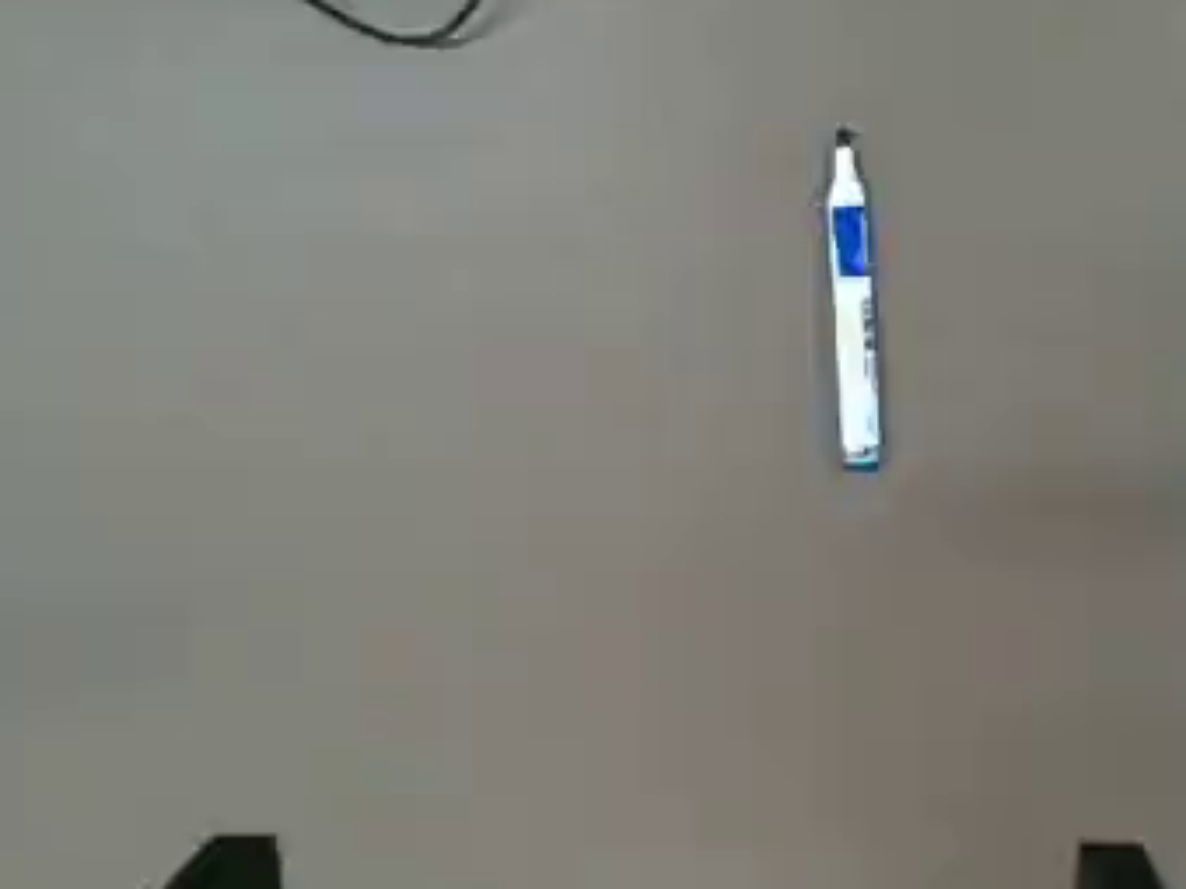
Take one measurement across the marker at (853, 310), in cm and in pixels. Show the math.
Actual size ≈ 13.6 cm
Edges: (842, 131), (863, 466)
Apparent size = √((863 - 842)² + (466 - 131)²) = 336 px
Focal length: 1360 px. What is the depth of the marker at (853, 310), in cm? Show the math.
Distance = focal length × actual size / apparent size = 1360 × 13.6 / 336 = 55.0 cm
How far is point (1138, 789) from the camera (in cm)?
58.0
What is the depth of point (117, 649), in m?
0.602
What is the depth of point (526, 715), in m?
0.594
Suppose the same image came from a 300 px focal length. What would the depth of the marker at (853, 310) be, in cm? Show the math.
Distance = focal length × actual size / apparent size = 300 × 13.6 / 336 = 12.1 cm
